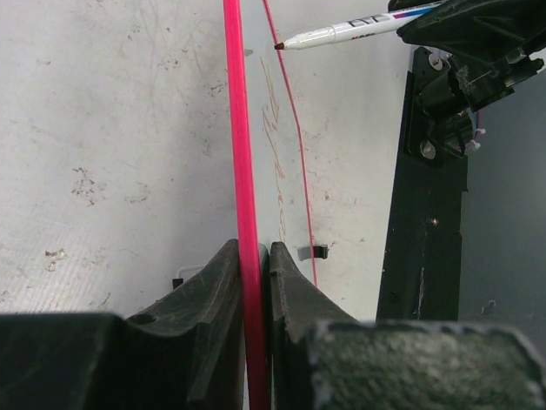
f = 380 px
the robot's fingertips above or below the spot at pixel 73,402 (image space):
above
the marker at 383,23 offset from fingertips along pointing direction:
13.3cm
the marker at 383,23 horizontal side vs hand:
right
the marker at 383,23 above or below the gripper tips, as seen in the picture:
above
